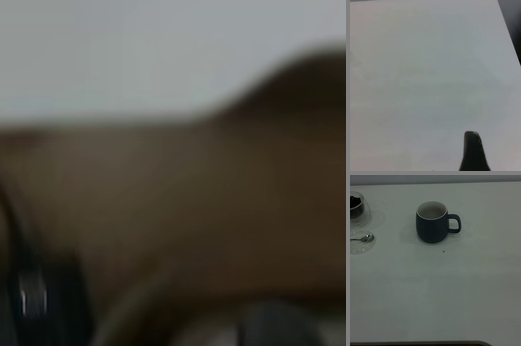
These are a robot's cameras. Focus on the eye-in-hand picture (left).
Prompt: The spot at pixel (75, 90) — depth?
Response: 16.5in

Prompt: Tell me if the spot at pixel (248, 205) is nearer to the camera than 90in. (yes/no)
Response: yes

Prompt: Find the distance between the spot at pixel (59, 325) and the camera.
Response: 36.8in

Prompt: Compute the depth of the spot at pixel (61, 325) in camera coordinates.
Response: 36.8in

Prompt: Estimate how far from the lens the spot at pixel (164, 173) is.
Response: 38.5in

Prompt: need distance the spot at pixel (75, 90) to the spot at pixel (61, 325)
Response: 21.4in

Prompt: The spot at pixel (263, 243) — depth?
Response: 39.3in

